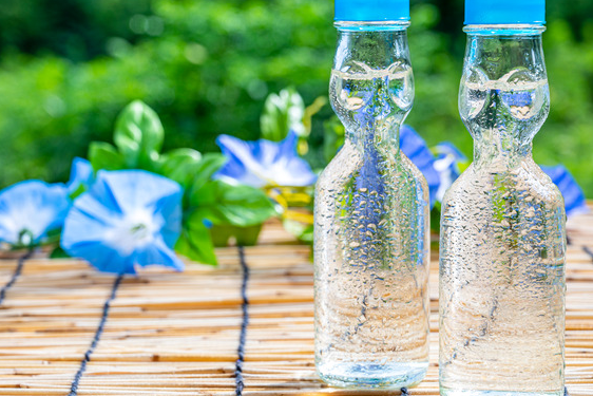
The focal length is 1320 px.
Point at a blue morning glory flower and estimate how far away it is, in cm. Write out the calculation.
Location: (126, 222)
Edges: (60, 240), (180, 208)
Size in the image = √((180 − 60)² + (240 − 208)²) = 124 px
Physical size ≈ 8.0 cm
Distance from the camera = focal length × physical size ÷ size in the image = 1320 × 8.0 ÷ 124 = 85.2 cm
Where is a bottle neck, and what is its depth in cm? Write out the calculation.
Location: (503, 92)
Edges: (501, 166), (505, 26)
Size in the image = √((505 − 501)² + (166 − 26)²) = 140 px
Physical size ≈ 6.8 cm
Distance from the camera = focal length × physical size ÷ size in the image = 1320 × 6.8 ÷ 140 = 64.1 cm
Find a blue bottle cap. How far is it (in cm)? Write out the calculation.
Location: (504, 3)
Edges: (465, 3), (544, 3)
Size in the image = 544 − 465 = 79 px
Physical size ≈ 3.7 cm
Distance from the camera = focal length × physical size ÷ size in the image = 1320 × 3.7 ÷ 79 = 61.8 cm
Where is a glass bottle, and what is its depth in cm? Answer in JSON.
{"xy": [371, 205], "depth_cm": 68.4}
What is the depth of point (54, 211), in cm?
93.7
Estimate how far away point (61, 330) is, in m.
0.797
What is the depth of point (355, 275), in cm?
68.6
